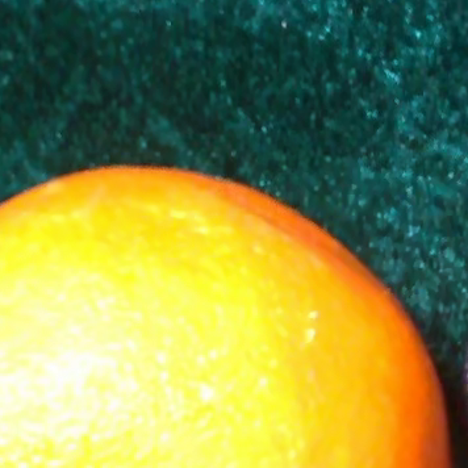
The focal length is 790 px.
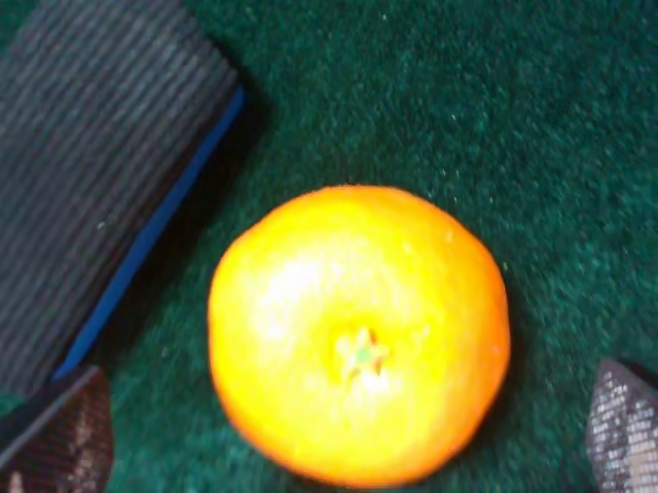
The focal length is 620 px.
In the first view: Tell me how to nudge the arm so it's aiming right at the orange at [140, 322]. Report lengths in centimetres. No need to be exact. left: 0 centimeters / up: 3 centimeters
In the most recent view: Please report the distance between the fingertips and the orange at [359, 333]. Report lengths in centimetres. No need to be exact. 2 centimeters
